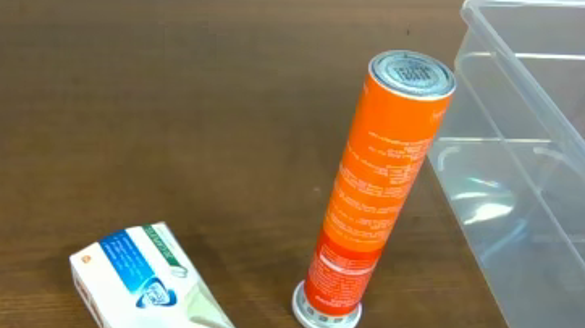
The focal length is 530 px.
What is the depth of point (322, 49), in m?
0.446
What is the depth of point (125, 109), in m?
0.369
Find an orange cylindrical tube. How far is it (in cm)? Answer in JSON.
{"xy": [411, 84], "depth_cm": 16.0}
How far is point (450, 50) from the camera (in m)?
0.462
